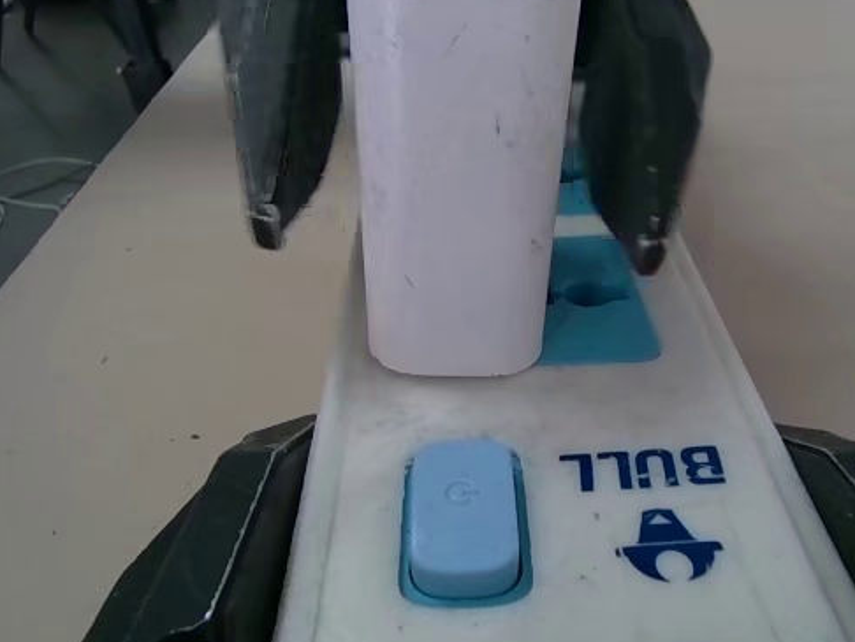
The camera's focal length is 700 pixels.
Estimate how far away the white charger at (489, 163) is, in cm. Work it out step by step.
Actual size ≈ 2.2 cm
Endpoints: (359, 163), (560, 163)
Size in the image = 560 - 359 = 201 px
Distance = focal length * actual size / size in the image = 700 * 2.2 / 201 = 7.7 cm
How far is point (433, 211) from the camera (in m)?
0.078
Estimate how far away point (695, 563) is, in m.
0.070
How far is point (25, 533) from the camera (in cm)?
12.1
